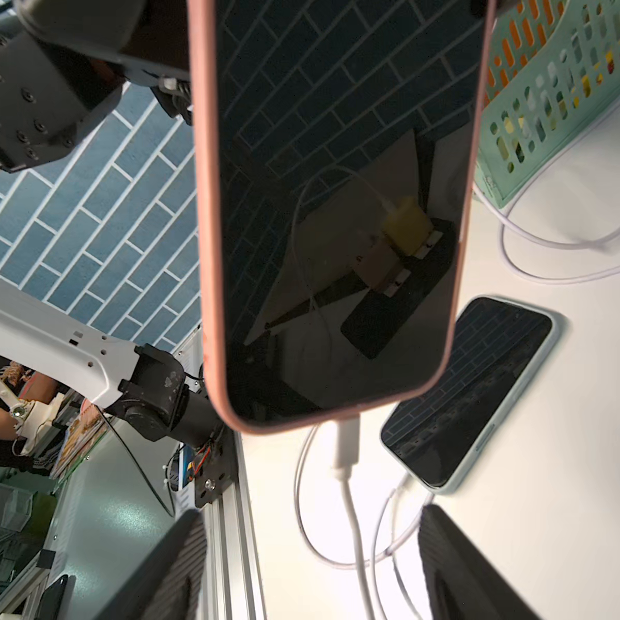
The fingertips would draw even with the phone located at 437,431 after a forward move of 14.3 cm.
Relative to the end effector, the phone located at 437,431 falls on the right.
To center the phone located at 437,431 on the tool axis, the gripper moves 10.2 cm to the right and 10.3 cm down.
